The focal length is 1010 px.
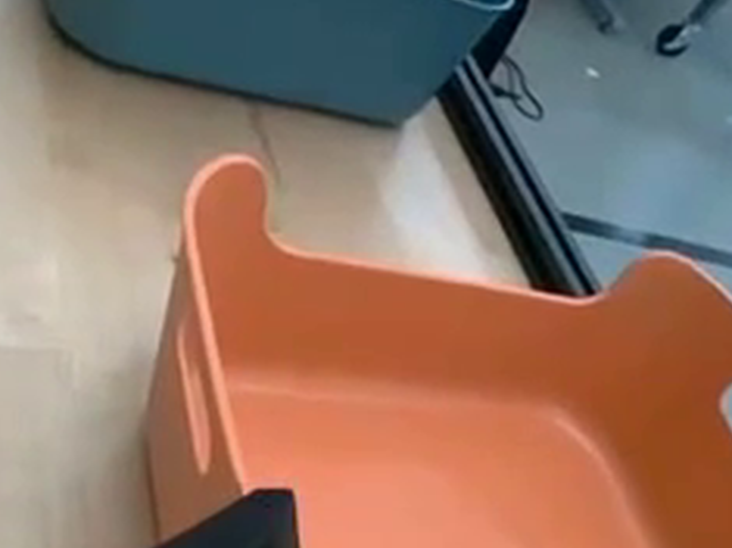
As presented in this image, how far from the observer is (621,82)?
321.5 cm

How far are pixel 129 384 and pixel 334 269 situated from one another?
72 millimetres

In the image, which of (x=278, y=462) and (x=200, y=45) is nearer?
(x=278, y=462)

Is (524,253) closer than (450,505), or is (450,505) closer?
(450,505)

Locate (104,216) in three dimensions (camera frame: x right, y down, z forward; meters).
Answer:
(-0.091, -0.019, 0.364)

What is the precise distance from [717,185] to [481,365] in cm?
282.2

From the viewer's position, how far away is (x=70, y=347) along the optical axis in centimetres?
31.2

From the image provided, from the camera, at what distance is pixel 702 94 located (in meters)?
3.484

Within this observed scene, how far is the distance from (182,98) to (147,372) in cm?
16.3

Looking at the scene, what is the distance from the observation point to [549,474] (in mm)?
358

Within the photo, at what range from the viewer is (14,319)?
12.27 inches

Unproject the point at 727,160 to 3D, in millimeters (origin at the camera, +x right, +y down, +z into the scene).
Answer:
(1153, -361, 3150)

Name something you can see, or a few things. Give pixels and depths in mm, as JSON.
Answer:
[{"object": "orange bin", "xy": [475, 487], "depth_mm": 338}]

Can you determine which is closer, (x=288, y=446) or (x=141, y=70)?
(x=288, y=446)

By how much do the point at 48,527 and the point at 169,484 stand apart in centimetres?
3.5

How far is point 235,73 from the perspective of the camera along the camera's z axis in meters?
0.451

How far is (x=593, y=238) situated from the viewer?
2.378 metres

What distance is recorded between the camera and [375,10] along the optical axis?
17.59 inches
